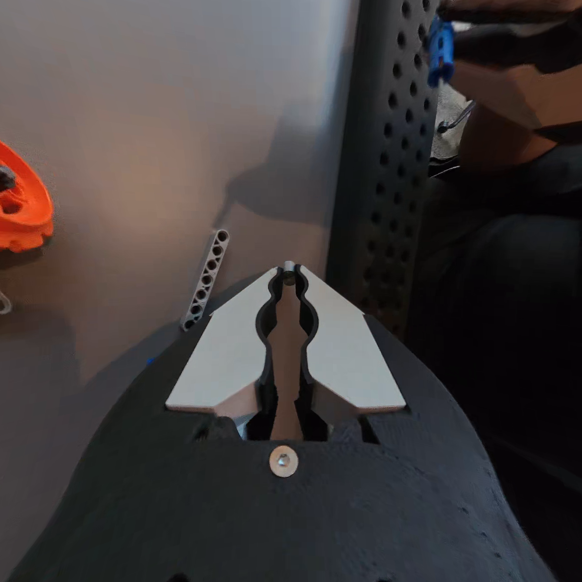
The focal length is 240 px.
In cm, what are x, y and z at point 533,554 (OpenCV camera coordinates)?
(4.1, 4.5, 4.2)

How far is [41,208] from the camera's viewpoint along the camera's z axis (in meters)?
0.080

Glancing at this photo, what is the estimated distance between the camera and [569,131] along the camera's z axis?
102mm

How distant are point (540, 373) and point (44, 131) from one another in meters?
0.319

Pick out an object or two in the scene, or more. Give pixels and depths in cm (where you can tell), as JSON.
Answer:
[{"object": "black perforated strip", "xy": [396, 163], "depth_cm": 18.7}, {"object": "grey table", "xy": [142, 110], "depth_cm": 10.5}, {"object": "small grey sleeve", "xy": [288, 267]}]

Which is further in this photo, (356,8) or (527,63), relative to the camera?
(356,8)

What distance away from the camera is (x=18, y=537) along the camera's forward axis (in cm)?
9.7

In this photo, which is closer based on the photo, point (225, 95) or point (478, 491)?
point (478, 491)

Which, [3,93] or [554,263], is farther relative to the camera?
[554,263]

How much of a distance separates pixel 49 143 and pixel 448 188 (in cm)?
35.8

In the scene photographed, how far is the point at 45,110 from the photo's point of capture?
0.288 feet

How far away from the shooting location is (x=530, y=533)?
0.182 metres

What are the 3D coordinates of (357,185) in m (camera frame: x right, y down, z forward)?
(0.047, -0.074, 0.172)

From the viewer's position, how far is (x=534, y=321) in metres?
0.191

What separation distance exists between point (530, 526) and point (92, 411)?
302 mm

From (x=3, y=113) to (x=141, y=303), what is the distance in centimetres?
7.7

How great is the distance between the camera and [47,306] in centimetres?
9.4

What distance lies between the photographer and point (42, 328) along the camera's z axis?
0.308ft
